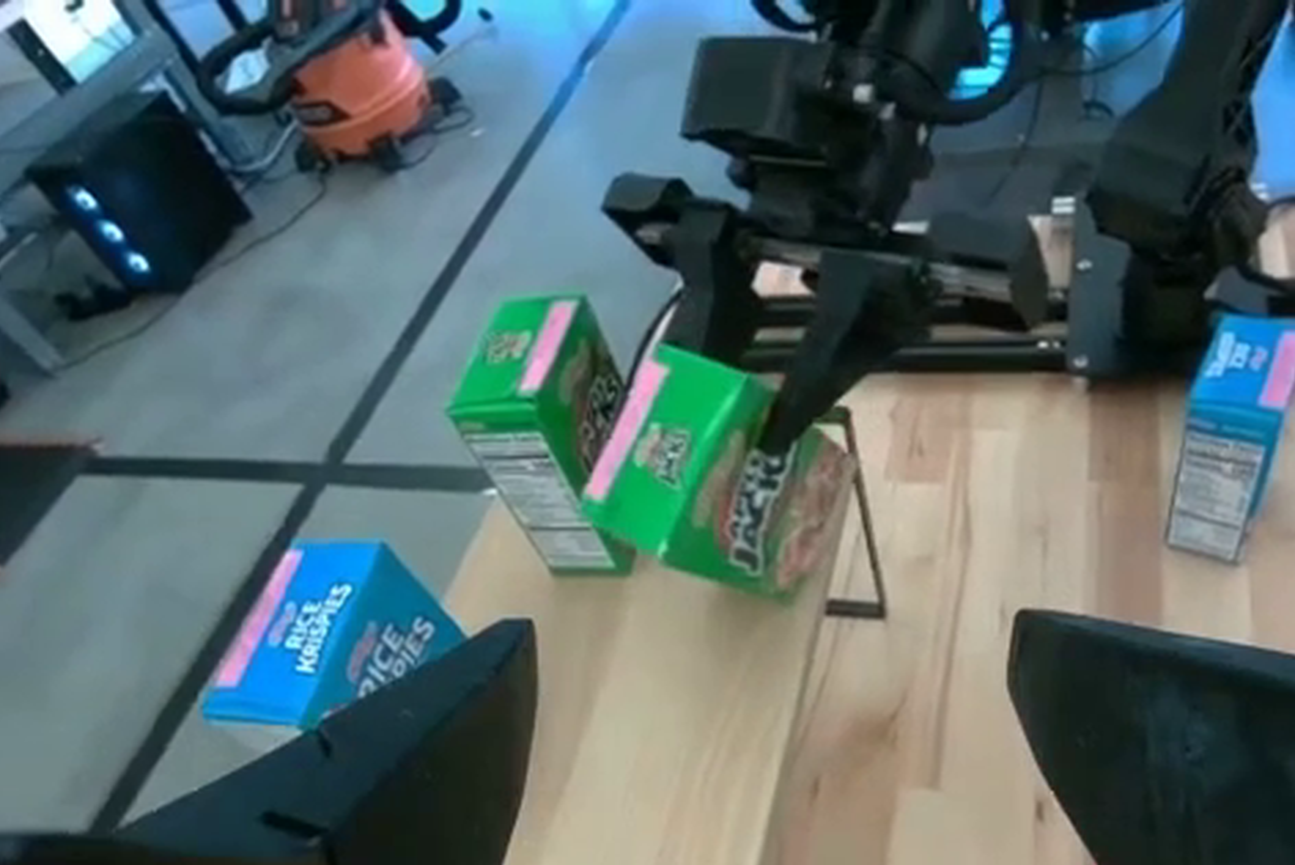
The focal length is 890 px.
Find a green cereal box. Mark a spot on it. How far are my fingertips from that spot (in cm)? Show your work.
Where the fingertips would meet: at (772, 658), depth ≈ 11.0 cm
Green cereal box: at (536, 396), depth ≈ 35.7 cm
Ahead = object depth − fingertip depth = 35.7 − 11.0 = 24.7 cm
Right of the fingertips ≈ -7.2 cm
Down from the fingertips ≈ -6.2 cm
Straight-line distance = √(ahead² + right² + down²) = √(24.7² + (-7.2)² + (-6.2)²) = 26.5 cm
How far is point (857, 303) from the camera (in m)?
0.318
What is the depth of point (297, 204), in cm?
323.0
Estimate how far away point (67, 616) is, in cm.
211.3
